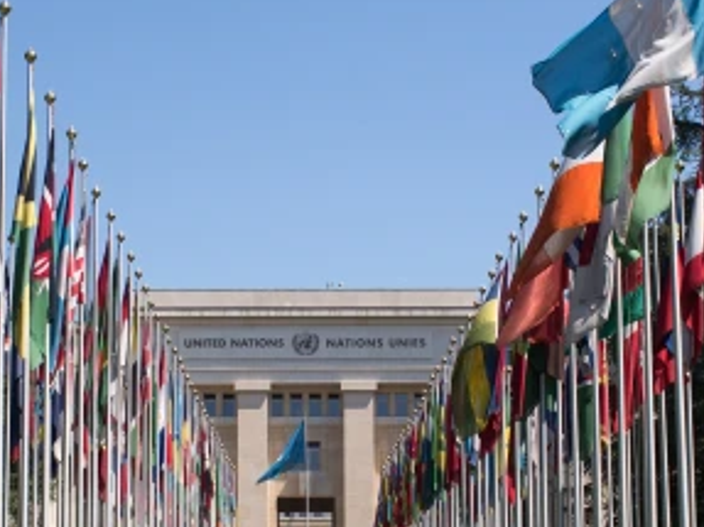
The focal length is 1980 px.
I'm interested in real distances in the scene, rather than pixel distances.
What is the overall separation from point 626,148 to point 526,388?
1390 cm

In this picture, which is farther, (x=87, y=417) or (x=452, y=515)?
(x=452, y=515)

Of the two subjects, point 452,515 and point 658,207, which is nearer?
point 658,207

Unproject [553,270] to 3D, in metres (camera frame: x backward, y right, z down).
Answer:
(-25.53, 2.58, 0.10)

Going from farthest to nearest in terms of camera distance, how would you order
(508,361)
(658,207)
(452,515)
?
(452,515) > (508,361) > (658,207)

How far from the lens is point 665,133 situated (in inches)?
836

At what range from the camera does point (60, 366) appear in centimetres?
3141

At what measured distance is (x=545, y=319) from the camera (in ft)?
87.3

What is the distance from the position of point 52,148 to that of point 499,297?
9.49 metres

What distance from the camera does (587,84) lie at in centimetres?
1951

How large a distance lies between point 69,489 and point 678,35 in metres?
22.0

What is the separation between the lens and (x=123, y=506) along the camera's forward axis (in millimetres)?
42818

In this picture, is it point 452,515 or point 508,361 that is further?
point 452,515

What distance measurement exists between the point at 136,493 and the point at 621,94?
2845 cm

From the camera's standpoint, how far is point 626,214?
2079 centimetres

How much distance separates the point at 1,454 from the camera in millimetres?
26788

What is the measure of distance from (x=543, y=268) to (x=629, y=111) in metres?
4.85

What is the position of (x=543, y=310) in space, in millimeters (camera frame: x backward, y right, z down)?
(-25845, 2488, 609)

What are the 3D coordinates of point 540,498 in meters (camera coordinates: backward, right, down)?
(-37.78, 3.61, 4.50)

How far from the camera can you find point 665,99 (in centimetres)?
2135

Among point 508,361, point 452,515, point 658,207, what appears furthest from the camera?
point 452,515

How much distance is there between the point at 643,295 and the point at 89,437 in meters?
14.1

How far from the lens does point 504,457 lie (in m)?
40.9
